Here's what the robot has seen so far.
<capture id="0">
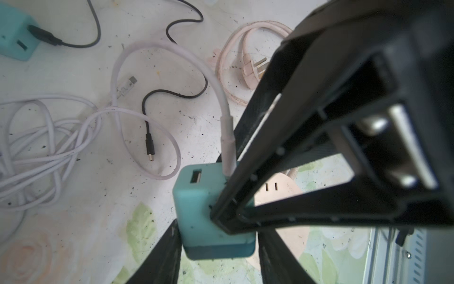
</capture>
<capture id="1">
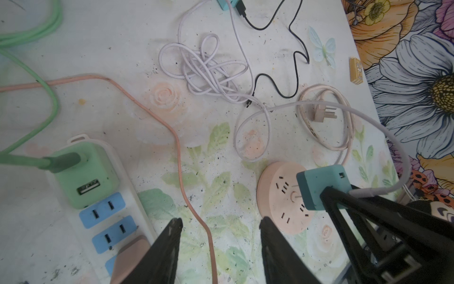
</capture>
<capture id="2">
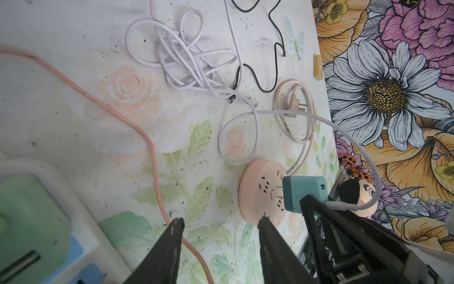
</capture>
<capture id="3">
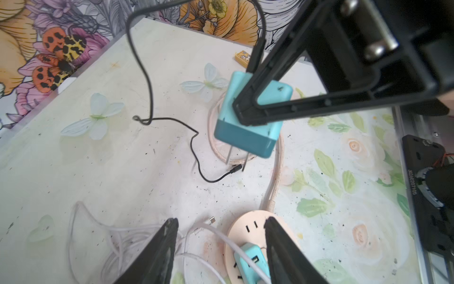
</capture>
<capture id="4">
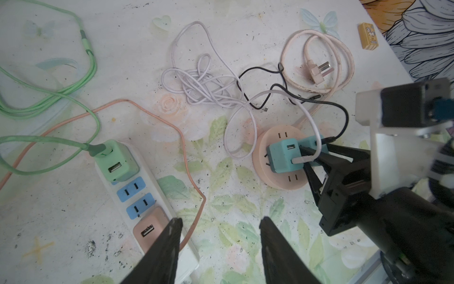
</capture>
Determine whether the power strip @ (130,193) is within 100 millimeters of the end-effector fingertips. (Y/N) N
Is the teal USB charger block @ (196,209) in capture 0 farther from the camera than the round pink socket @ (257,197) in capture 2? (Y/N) N
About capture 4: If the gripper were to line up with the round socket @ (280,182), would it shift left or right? right
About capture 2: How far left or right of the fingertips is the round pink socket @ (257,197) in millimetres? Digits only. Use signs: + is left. -54
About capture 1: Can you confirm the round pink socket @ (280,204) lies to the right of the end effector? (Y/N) Y
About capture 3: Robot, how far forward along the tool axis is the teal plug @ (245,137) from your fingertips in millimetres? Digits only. 29
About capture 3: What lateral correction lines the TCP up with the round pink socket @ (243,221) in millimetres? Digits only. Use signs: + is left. -33
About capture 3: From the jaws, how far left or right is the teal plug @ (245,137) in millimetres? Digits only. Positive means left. -16
